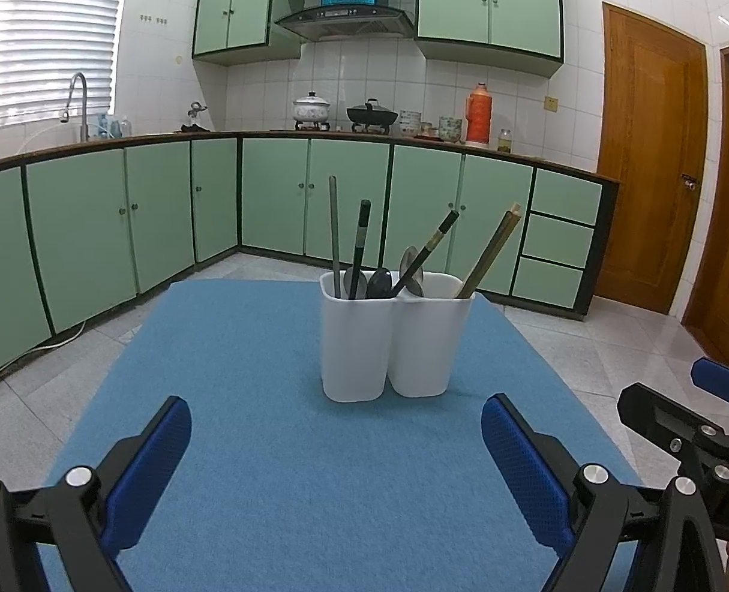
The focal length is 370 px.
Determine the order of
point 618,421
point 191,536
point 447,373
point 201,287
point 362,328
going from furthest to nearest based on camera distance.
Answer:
point 618,421 > point 201,287 > point 447,373 > point 362,328 > point 191,536

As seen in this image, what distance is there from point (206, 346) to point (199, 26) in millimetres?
2521

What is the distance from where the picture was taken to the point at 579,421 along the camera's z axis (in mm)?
362

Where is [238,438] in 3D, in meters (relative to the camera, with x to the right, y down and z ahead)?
(-0.114, 0.131, 0.306)

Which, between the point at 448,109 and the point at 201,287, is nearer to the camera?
the point at 201,287

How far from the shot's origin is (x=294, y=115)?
201.9 centimetres

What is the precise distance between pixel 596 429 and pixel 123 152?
1703 millimetres

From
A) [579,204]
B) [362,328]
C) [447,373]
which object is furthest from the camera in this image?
[579,204]

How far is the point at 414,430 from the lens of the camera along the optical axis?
1.127 ft

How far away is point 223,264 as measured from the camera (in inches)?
81.61

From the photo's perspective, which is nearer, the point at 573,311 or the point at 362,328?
the point at 362,328

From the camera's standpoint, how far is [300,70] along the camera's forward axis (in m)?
2.201

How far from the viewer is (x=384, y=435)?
0.334m

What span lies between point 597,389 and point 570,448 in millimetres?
1186

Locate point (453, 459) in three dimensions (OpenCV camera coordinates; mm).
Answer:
(84, 151, 310)

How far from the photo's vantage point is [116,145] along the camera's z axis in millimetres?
1159

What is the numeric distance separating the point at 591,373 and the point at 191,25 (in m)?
3.092

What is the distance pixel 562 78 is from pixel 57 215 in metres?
2.695

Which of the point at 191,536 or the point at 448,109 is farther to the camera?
the point at 448,109

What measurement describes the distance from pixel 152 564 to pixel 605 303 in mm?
2597

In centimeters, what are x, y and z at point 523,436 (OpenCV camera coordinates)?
(4.4, 3.8, 8.8)

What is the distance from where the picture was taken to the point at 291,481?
10.68 inches

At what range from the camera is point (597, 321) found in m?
1.815
